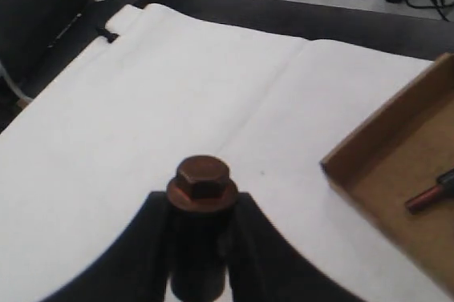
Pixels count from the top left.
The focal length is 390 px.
Q: Before I do anything, I need to know how wide the rusty bolt at 202,187 is. Use cm. Reply in plain English.
A: I'd estimate 1.9 cm.
Q: Which is at less depth: the rusty bolt at 202,187 or the box at 391,159? Reply in plain English.
A: I'd say the rusty bolt.
